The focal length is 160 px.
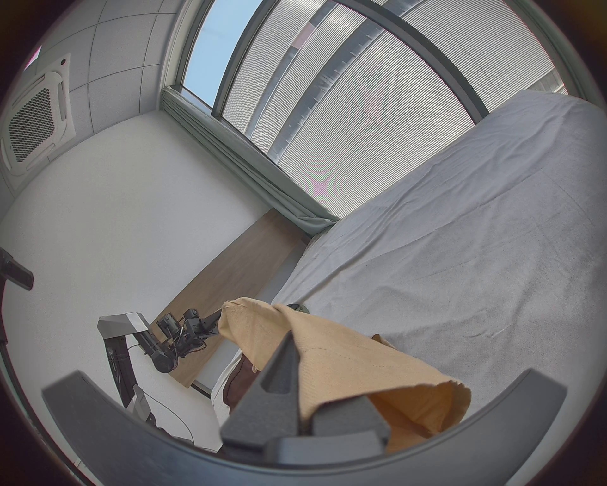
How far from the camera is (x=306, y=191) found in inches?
51.14

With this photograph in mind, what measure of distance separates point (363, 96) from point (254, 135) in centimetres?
94.2

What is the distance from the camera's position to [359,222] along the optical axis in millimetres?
926

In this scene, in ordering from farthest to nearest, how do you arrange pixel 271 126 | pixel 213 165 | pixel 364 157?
pixel 213 165, pixel 271 126, pixel 364 157

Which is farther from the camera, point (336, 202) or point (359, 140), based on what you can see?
point (336, 202)

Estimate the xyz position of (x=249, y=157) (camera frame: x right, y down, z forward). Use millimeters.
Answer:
(-455, -721, 1250)

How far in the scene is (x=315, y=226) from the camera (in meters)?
1.355

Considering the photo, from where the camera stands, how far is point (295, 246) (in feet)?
4.745

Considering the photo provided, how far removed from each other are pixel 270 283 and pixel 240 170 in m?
1.016

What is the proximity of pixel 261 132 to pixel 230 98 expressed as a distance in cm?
52.1

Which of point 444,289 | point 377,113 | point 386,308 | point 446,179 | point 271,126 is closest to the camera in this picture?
point 444,289

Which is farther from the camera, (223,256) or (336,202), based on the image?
(336,202)

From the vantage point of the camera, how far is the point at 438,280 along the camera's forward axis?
0.275m

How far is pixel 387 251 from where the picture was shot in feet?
1.637

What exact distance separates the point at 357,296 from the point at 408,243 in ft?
0.729

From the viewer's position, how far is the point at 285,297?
90.5 cm

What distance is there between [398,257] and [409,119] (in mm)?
951

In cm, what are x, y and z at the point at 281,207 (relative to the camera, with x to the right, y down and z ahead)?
(-18.6, -31.0, 137.9)

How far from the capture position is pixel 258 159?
1241 mm

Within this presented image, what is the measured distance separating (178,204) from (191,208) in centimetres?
11.3

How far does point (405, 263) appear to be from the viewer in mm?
396

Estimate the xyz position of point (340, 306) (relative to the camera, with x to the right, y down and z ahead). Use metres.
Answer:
(0.115, 0.198, 0.487)

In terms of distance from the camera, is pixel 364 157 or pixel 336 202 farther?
pixel 336 202
